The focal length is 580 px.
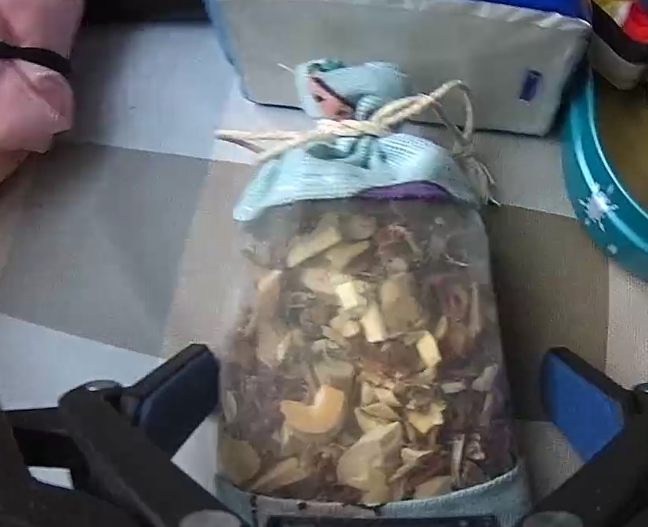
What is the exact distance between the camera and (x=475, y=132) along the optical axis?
17.2cm

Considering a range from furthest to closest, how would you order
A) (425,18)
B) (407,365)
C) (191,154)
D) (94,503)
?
(191,154) > (425,18) > (407,365) > (94,503)

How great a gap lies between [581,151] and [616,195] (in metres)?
0.018

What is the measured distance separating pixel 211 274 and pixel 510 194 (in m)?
0.089

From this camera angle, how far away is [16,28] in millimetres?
155

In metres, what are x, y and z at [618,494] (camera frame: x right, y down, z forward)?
(0.034, 0.028, 0.060)

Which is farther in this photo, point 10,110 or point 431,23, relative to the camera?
point 10,110

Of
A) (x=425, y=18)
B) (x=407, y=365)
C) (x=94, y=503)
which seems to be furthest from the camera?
(x=425, y=18)

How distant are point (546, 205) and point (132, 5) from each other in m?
0.156

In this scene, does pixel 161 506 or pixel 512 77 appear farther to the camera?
pixel 512 77

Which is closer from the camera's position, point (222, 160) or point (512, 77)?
point (512, 77)

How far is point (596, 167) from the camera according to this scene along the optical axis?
0.139 m

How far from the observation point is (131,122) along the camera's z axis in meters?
0.180

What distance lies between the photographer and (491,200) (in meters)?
0.164

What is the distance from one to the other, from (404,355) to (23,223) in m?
0.132

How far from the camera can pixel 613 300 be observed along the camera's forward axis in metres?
0.153

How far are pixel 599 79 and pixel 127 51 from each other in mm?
165

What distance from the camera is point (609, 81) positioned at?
0.560 ft

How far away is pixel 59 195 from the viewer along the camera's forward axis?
17.3 centimetres

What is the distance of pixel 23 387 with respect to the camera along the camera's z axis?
6.05 inches

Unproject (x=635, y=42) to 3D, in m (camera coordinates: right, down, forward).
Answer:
(0.096, -0.068, 0.153)

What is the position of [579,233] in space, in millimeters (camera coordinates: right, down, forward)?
(75, -8, 160)
